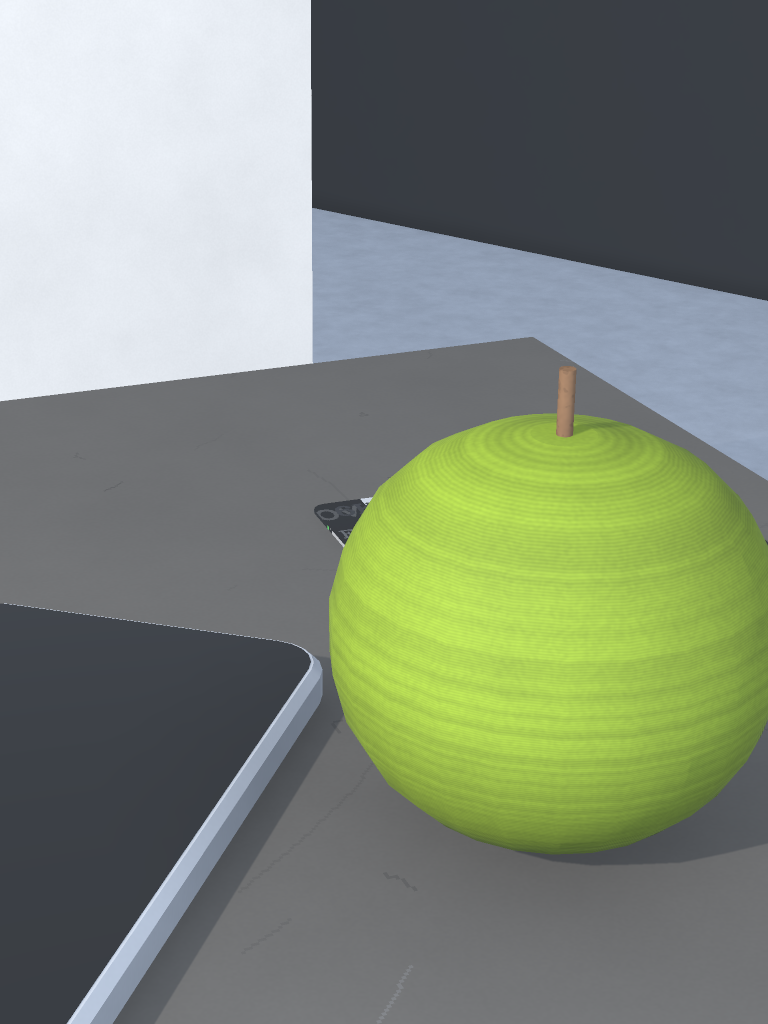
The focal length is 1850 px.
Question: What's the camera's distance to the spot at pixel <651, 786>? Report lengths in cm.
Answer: 26 cm

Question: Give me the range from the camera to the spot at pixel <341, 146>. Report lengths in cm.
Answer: 435 cm

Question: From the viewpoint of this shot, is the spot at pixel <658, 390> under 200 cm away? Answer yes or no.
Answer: no

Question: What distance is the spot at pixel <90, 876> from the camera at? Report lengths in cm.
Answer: 26 cm

